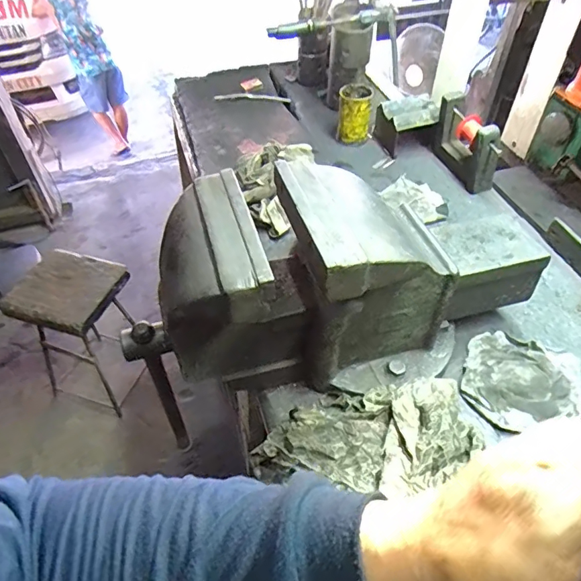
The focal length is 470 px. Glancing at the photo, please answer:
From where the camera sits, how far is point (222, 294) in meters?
0.451

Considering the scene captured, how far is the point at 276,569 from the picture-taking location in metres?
0.217

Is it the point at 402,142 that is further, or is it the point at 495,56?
the point at 495,56

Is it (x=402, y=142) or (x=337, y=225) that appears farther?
(x=402, y=142)

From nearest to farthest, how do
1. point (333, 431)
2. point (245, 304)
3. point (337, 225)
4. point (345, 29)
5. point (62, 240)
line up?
point (245, 304) < point (337, 225) < point (333, 431) < point (345, 29) < point (62, 240)

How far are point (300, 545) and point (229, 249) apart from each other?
312 mm

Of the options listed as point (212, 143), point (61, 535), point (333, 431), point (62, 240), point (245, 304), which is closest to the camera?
point (61, 535)

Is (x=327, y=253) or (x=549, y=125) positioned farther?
(x=549, y=125)

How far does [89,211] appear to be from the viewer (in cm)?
217.9

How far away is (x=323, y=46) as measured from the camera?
1218 millimetres

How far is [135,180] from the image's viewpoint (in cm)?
231.4

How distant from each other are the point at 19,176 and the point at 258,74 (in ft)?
3.942

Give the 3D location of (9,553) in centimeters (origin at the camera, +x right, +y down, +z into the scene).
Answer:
(-14.7, 13.8, 24.9)

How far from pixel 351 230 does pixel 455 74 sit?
984 mm

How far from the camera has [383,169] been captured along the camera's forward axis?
1.063m

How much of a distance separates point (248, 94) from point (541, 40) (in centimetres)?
82.0

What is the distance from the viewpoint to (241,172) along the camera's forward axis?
1022mm

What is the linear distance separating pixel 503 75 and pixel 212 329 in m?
2.463

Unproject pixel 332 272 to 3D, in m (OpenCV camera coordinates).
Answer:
(0.041, -0.018, 0.464)

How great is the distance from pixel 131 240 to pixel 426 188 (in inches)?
55.72

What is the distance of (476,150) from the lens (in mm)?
915

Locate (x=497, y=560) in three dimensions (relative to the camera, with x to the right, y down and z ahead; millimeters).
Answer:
(73, 95, 167)

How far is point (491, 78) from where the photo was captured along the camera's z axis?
8.061 feet
